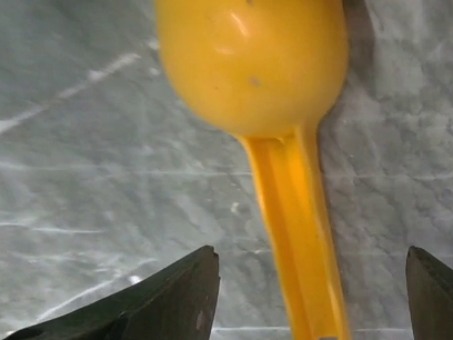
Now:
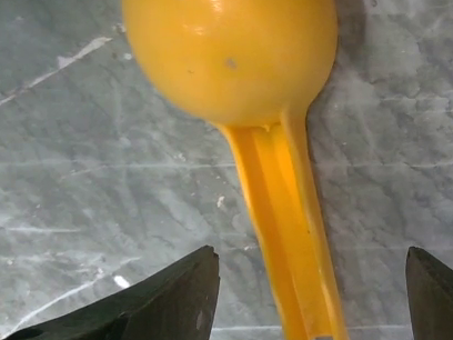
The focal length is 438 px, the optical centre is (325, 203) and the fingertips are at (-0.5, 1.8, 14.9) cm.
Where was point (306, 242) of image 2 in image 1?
[314, 246]
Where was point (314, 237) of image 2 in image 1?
[322, 241]
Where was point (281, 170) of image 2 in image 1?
[293, 179]
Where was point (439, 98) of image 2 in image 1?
[439, 116]
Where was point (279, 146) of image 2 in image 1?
[292, 156]
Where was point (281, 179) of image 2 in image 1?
[292, 187]
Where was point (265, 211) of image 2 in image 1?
[277, 217]
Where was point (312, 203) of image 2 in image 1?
[321, 210]
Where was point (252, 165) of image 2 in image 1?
[266, 173]
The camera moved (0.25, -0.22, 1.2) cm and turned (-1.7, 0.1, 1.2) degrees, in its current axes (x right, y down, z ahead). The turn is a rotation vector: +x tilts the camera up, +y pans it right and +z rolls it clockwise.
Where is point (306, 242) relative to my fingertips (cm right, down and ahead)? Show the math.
Match in image 1: (314, 246)
Lens distortion: small
Corrected for the turn = (314, 246) rotated by (1.7, -0.1, -1.2) degrees = (314, 233)
Parallax in y = 233 - 242 = -9 px, too small to triangulate
Estimated depth ≈ 15.2 cm
Right of the camera = (x - centre x) · depth / focal length = (306 - 325) · 15.2 / 438 = -0.7 cm
Down from the camera = (y - centre y) · depth / focal length = (242 - 203) · 15.2 / 438 = 1.4 cm
From the fingertips = (right, down, depth) - fingertips = (-0.7, 1.4, 15.2) - (-0.5, 1.8, 14.9) = (-0.2, -0.4, 0.3) cm
Between the fingers? maybe
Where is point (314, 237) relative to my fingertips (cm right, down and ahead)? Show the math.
Match in image 1: (322, 241)
Lens distortion: small
Corrected for the turn = (322, 241) rotated by (1.7, -0.1, -1.2) degrees = (322, 228)
Parallax in y = 228 - 237 = -9 px, too small to triangulate
Estimated depth ≈ 14.7 cm
Right of the camera = (x - centre x) · depth / focal length = (314 - 325) · 14.7 / 438 = -0.4 cm
Down from the camera = (y - centre y) · depth / focal length = (237 - 203) · 14.7 / 438 = 1.1 cm
From the fingertips = (right, down, depth) - fingertips = (-0.4, 1.1, 14.7) - (-0.5, 1.8, 14.9) = (0.1, -0.7, -0.2) cm
Between the fingers? yes
